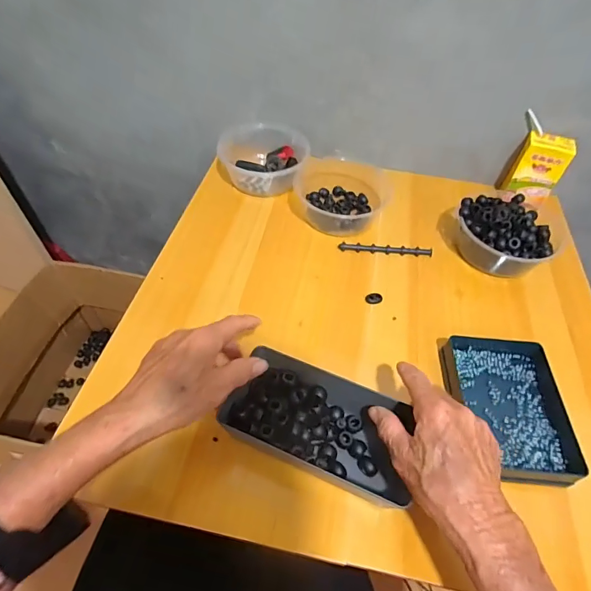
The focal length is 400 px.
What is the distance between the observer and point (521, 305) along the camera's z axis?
1.731 ft

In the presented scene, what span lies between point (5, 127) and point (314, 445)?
0.94 meters

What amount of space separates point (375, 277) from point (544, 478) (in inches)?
11.35

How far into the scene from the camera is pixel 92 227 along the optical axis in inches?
39.85

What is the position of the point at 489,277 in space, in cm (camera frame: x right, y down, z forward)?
(27.1, -2.5, 55.2)

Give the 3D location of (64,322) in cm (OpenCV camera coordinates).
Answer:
(-52.6, 6.2, 90.0)

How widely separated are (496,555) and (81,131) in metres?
0.95

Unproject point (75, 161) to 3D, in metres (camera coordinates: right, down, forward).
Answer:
(-0.487, -0.297, 0.876)

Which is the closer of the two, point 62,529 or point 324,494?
point 62,529

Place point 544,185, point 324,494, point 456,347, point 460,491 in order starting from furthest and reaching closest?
1. point 544,185
2. point 456,347
3. point 324,494
4. point 460,491

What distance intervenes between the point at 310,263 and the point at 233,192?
7.57 inches

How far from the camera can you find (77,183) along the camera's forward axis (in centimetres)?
92.7

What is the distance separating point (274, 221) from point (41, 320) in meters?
0.56

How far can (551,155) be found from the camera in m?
0.59

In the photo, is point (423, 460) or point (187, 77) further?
point (187, 77)

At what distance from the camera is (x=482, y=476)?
288 millimetres

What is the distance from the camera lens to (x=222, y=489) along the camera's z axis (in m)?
0.37

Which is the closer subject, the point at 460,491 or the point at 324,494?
the point at 460,491

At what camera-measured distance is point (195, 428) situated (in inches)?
15.70

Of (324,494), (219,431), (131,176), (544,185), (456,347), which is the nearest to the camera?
(324,494)

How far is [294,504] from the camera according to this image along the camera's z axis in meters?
0.36

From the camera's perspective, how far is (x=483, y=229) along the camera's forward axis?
52.8cm

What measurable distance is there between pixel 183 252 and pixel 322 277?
195mm
